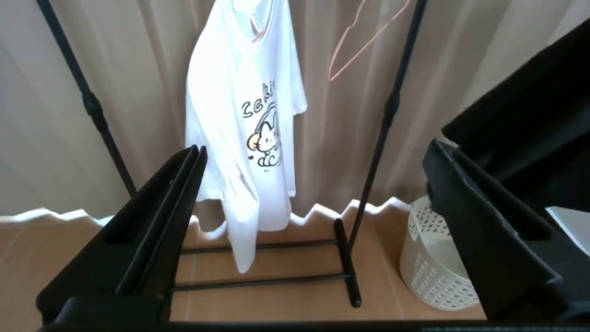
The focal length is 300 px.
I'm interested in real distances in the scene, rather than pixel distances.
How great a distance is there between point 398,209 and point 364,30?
1.01 meters

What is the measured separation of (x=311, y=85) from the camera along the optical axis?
3.240 feet

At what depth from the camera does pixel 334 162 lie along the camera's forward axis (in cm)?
128.8

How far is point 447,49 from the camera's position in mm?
939

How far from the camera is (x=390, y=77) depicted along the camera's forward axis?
1.00 meters

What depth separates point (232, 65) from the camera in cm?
57.6

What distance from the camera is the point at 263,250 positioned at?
1410 millimetres

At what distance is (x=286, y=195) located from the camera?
1.07m

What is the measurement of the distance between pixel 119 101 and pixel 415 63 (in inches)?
38.60

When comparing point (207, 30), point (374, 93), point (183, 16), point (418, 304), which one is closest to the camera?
point (207, 30)

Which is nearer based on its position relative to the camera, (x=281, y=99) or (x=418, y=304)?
(x=281, y=99)

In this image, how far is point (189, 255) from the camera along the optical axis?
1.39 meters

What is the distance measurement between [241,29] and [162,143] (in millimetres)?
695

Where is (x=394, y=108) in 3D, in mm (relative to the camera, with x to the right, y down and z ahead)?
(266, -147, 778)

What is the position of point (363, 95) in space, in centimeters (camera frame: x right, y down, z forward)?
(24.4, -23.4, 101.1)

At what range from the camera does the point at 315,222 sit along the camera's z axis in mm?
1522

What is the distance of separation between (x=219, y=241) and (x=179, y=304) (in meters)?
0.32

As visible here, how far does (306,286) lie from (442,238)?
66.8cm

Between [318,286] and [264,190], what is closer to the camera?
[264,190]

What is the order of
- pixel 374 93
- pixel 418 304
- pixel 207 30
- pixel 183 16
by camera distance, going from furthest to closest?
pixel 418 304
pixel 374 93
pixel 183 16
pixel 207 30

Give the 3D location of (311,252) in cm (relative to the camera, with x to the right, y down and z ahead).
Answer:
(9.6, 40.3, 140.5)

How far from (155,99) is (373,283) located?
1129mm
